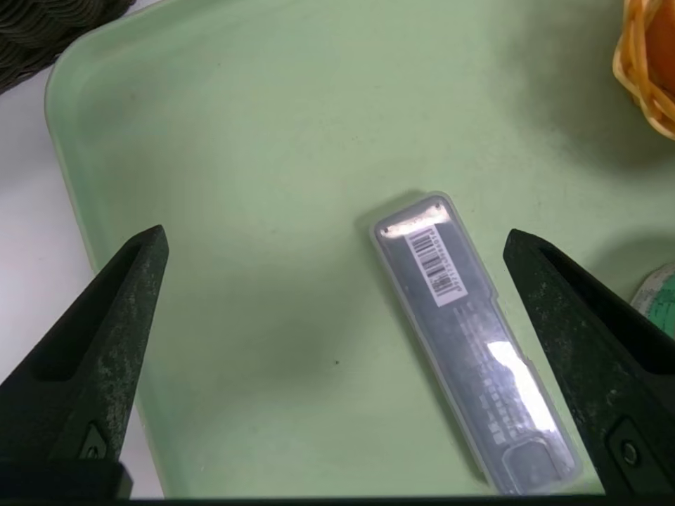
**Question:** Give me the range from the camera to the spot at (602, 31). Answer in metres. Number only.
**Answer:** 0.204

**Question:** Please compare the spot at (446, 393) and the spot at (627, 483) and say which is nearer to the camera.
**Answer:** spot at (627, 483)

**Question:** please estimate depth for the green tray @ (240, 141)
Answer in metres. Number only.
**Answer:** 0.208

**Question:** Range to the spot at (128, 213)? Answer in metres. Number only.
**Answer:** 0.209

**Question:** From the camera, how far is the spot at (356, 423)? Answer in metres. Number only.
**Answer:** 0.199

